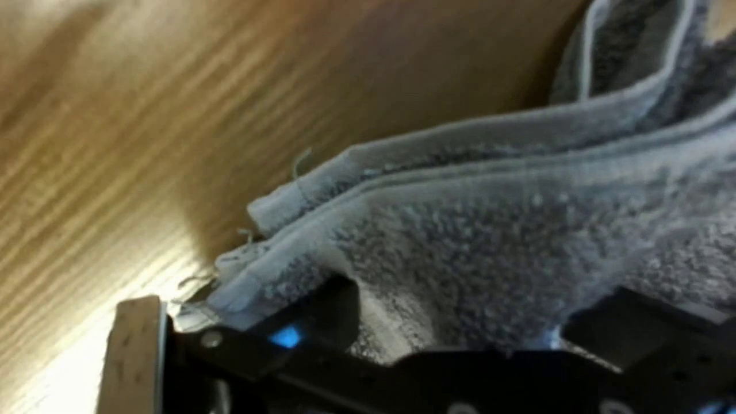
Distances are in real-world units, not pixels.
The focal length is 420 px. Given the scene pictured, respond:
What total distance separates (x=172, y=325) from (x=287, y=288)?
3.4cm

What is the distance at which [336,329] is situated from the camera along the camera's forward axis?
93 millimetres

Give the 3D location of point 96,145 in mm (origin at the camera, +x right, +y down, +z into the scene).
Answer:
(-72, -17, 113)

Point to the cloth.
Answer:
(460, 248)

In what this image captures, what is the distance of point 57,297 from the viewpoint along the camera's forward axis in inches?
5.31

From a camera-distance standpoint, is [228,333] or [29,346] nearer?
[228,333]

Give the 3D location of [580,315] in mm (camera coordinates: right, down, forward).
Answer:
(56, 29, 112)

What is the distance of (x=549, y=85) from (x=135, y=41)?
107 mm

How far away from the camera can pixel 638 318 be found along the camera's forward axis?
0.099 meters

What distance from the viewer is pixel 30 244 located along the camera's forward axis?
0.125m

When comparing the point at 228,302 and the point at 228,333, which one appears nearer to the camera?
the point at 228,333

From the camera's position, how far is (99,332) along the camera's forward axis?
0.468ft

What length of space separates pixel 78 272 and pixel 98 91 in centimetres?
6.0

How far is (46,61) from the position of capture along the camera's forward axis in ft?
0.333

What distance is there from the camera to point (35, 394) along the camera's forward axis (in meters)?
0.154

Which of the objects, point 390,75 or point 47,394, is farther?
point 47,394

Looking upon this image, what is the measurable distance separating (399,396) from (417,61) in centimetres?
8.1

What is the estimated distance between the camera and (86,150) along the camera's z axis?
113 mm
